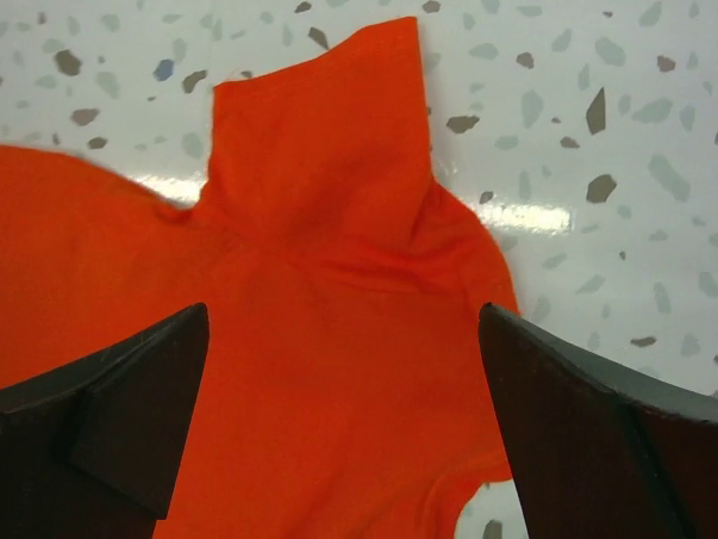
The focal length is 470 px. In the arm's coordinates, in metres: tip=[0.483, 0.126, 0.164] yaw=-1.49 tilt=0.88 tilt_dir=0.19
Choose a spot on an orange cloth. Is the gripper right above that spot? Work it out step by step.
Orange cloth: at (343, 276)
Spot straight below the gripper: (377, 286)
Offset right in the picture ~ -0.022 m
Offset up in the picture ~ 0.007 m
Picture right, in the arm's axes = (cos(yaw), sin(yaw)) = (cos(-1.49), sin(-1.49)) = (0.081, -0.997)
Picture up, in the arm's axes = (-sin(yaw), cos(yaw)) = (0.997, 0.081)
Move = offset right * picture right + offset up * picture up = -0.022 * (0.081, -0.997) + 0.007 * (0.997, 0.081) = (0.005, 0.023) m
Target = tip + move = (0.483, 0.126) + (0.005, 0.023) = (0.488, 0.149) m
Distance to move = sqrt(0.005**2 + 0.023**2) = 0.024 m
Lined up (within 0.02 m)? 0.024 >= 0.02, so no
